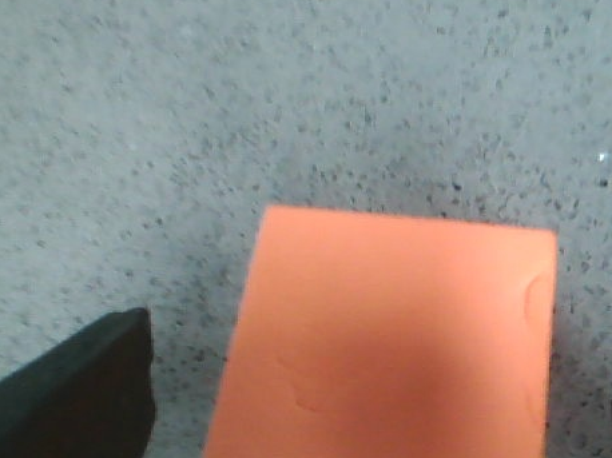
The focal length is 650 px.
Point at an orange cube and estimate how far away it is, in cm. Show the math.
Position in the image: (381, 414)
Edges: (226, 366), (546, 393)
Span in the image = sqrt((546 - 226)^2 + (393 - 366)^2) = 321 px
Physical span: about 6.1 cm
Depth = focal length * physical span / span in the image = 650 * 6.1 / 321 = 12.4 cm
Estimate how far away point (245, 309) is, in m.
0.133
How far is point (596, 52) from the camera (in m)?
0.204
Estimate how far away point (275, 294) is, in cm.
13.3
